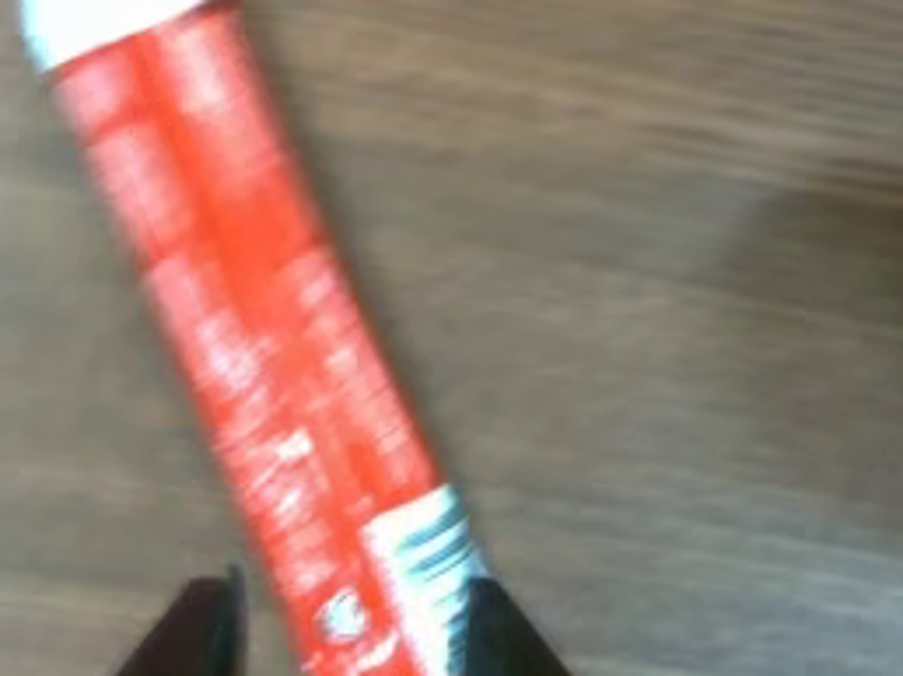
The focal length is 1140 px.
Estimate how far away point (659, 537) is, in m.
0.190
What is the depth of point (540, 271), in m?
0.188
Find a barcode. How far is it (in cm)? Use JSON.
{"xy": [421, 544], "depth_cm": 17.6}
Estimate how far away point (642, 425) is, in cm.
18.9
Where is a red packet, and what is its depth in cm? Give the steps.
Location: (344, 499)
Opposite edges: (163, 327), (339, 257)
Span in the image = √((339 - 163)² + (327 - 257)²) = 189 px
Actual span ≈ 2.9 cm
Distance from the camera = focal length × actual span / span in the image = 1140 × 2.9 / 189 = 17.5 cm
